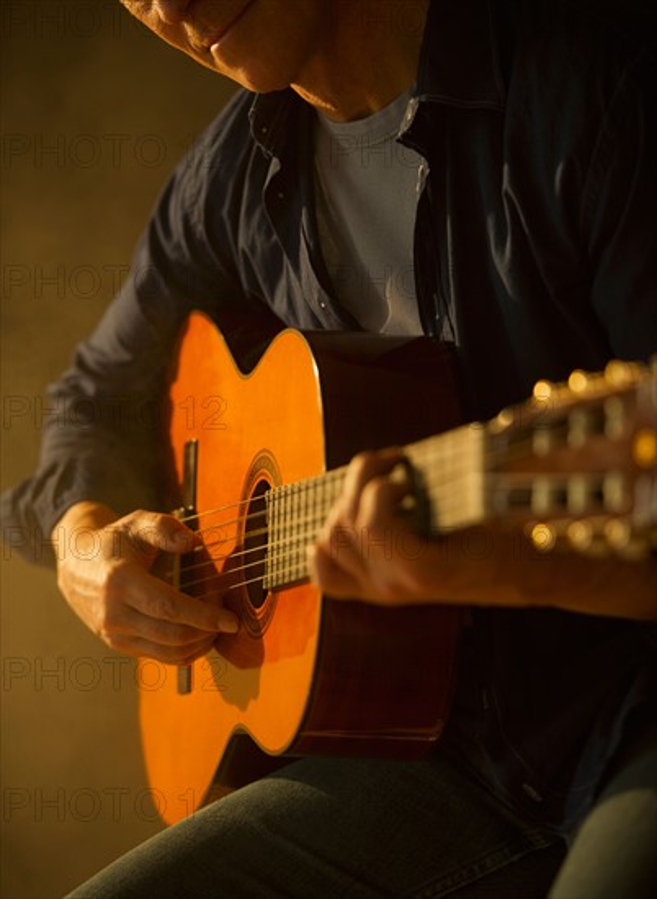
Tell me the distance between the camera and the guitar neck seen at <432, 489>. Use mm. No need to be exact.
892 mm
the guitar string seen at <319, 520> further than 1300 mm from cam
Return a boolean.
false
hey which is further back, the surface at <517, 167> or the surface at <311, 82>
the surface at <311, 82>
